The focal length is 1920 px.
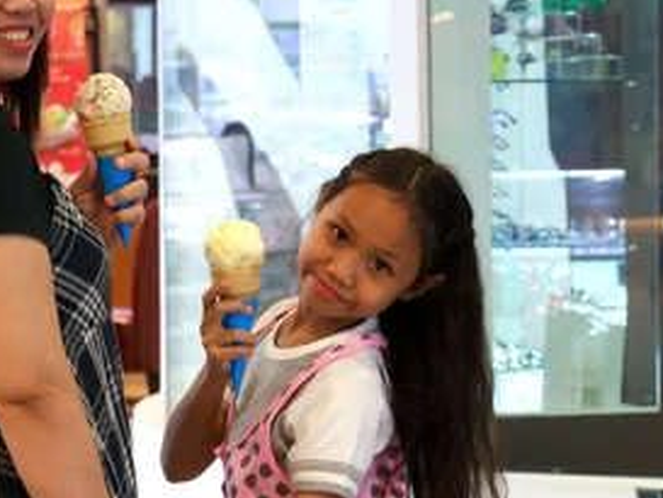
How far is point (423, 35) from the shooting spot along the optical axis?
4975 millimetres

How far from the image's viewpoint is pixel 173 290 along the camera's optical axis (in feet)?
19.8

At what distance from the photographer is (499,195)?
514cm

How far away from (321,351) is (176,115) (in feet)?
12.7

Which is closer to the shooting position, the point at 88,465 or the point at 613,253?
the point at 88,465

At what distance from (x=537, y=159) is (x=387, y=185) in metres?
3.03

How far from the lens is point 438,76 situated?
16.5ft

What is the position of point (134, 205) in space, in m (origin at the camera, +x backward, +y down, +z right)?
(-2.12, -0.05, -0.22)

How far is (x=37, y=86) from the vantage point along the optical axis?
84.3 inches

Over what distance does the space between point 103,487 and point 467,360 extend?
570 mm

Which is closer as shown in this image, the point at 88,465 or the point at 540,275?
the point at 88,465

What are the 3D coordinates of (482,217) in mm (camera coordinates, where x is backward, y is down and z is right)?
(-5141, -84, 400)

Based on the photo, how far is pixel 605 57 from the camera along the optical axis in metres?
5.12

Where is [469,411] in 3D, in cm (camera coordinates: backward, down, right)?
(-221, 19, 16)

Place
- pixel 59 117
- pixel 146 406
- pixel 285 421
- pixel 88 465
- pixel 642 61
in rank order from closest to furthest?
1. pixel 88 465
2. pixel 285 421
3. pixel 642 61
4. pixel 146 406
5. pixel 59 117

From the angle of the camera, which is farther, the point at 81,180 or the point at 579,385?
the point at 579,385

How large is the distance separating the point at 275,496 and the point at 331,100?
369cm

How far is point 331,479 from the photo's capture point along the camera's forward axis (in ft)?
6.70

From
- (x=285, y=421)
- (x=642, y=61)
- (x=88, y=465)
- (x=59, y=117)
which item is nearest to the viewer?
(x=88, y=465)

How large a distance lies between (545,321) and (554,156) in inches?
17.8

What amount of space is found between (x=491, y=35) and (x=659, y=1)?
446 millimetres

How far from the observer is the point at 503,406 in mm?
5208

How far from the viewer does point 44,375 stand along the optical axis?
175 centimetres
